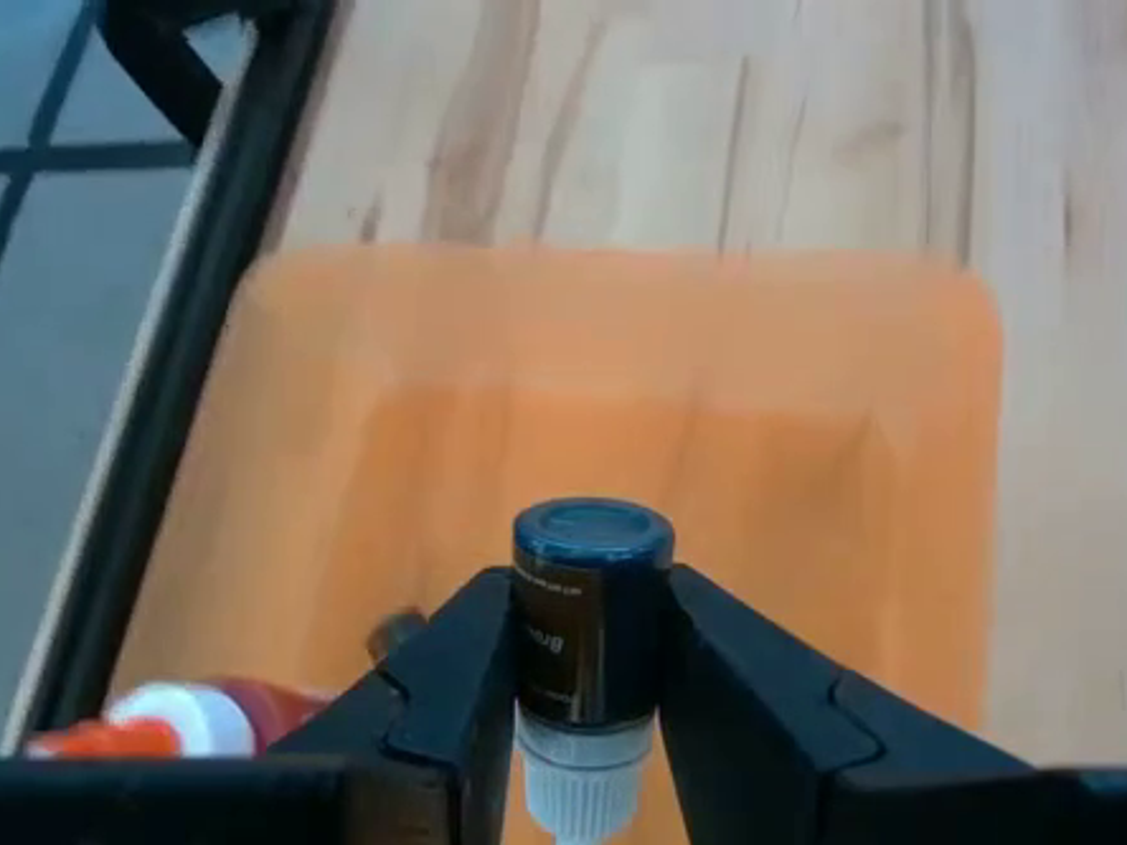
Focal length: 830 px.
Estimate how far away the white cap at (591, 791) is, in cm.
9.9
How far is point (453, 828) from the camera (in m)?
0.062
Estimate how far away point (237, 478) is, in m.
0.285
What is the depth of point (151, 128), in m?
1.644
